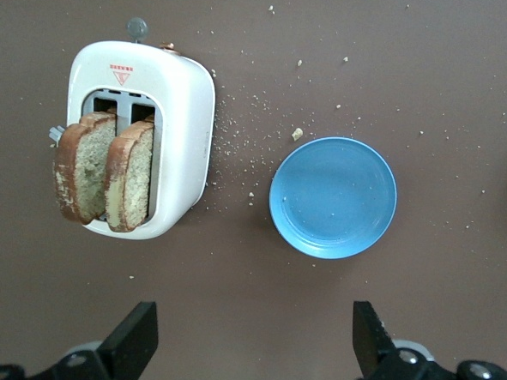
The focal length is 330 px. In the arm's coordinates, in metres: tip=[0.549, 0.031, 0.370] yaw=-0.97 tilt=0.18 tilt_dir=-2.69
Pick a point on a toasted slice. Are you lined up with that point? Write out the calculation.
Toasted slice: at (81, 153)
Going straight down, the gripper lands at: (276, 160)
Gap right in the image ≈ -0.176 m
Gap up in the image ≈ 0.053 m
Image right, in the arm's axes = (cos(yaw), sin(yaw)) = (cos(-0.97), sin(-0.97)) = (0.565, -0.825)
Image up, in the arm's axes = (-sin(yaw), cos(yaw)) = (0.825, 0.565)
Move = gap right × image right + gap up × image up = -0.176 × (0.565, -0.825) + 0.053 × (0.825, 0.565) = (-0.056, 0.175) m
Target = tip + move = (0.549, 0.031) + (-0.056, 0.175) = (0.493, 0.206) m
Length of the move = √((-0.056)² + 0.175²) = 0.184 m
Lined up (within 0.02 m)? 0.184 ≥ 0.02, so no
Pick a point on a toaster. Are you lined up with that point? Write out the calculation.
Toaster: at (138, 78)
Going straight down, the gripper lands at: (276, 160)
Gap right in the image ≈ -0.136 m
Gap up in the image ≈ 0.121 m
Image right, in the arm's axes = (cos(yaw), sin(yaw)) = (cos(-0.97), sin(-0.97)) = (0.565, -0.825)
Image up, in the arm's axes = (-sin(yaw), cos(yaw)) = (0.825, 0.565)
Move = gap right × image right + gap up × image up = -0.136 × (0.565, -0.825) + 0.121 × (0.825, 0.565) = (0.023, 0.181) m
Target = tip + move = (0.549, 0.031) + (0.023, 0.181) = (0.572, 0.212) m
Length of the move = √(0.023² + 0.181²) = 0.182 m
Lined up (within 0.02 m)? 0.182 ≥ 0.02, so no
